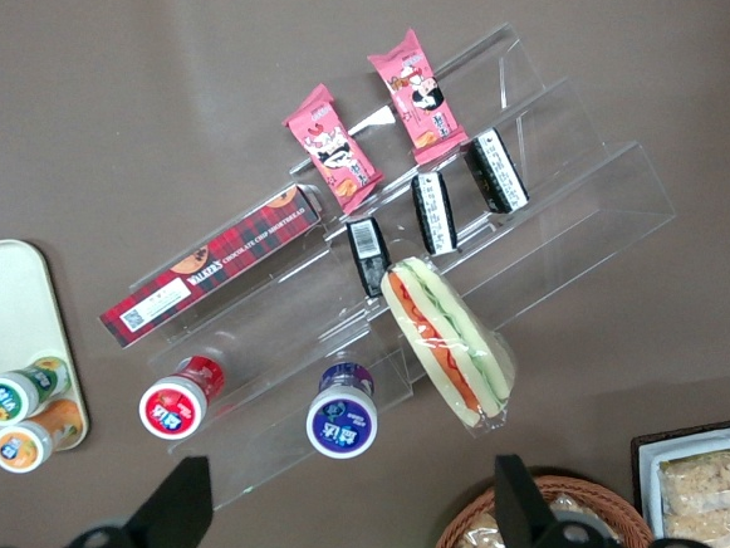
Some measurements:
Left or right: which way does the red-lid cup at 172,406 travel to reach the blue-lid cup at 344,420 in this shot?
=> right
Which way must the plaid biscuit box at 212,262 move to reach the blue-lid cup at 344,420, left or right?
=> right
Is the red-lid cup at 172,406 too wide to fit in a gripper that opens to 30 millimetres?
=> yes
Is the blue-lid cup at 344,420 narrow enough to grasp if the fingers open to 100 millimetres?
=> yes
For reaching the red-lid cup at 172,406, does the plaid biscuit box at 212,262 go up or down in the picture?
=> down
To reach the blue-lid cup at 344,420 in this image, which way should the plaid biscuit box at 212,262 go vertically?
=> down
